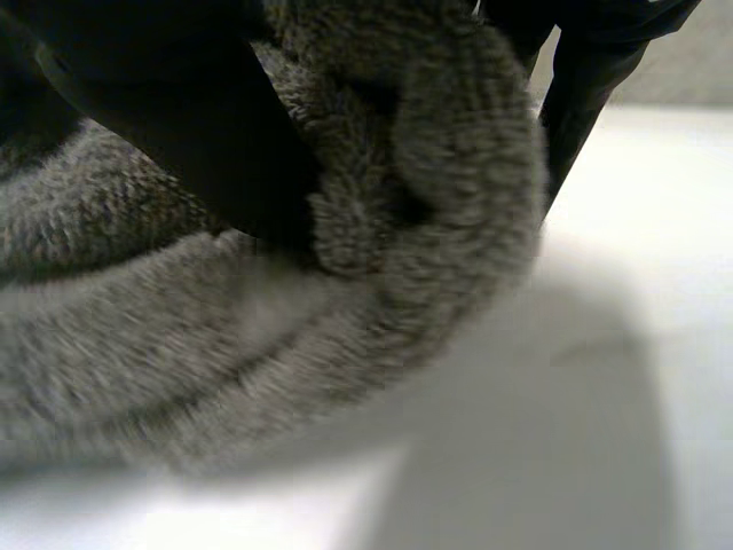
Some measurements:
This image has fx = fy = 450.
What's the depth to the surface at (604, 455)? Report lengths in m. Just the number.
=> 0.105
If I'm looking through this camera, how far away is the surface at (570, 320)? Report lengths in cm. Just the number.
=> 15.1
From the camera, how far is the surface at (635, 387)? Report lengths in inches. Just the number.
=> 4.8
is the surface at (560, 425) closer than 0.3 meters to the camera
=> yep
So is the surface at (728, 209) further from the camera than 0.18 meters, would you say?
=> yep
